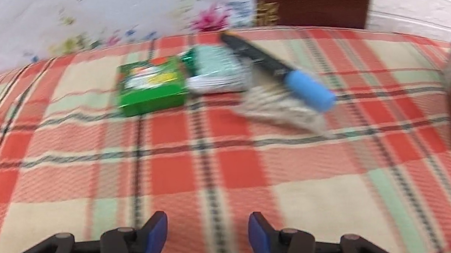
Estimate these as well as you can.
Query: If the green box at x=152, y=86 were shoved to the right across the picture, would it head toward the edge or the middle?
Result: The middle
Query: From the viewpoint of someone standing in front of the camera but facing away from the lens, on which side, right or left, does the white-green packet at x=219, y=70 sit relative to the blue cap at x=311, y=90?
Result: Left
Query: Suppose the blue cap at x=311, y=90 is dragged straight away from the white-green packet at x=219, y=70. Which way does it move in the camera's view, left or right?
Result: Right
Query: Would lifting the green box at x=152, y=86 straight up in the picture leave it on the right side of the image?
Result: No
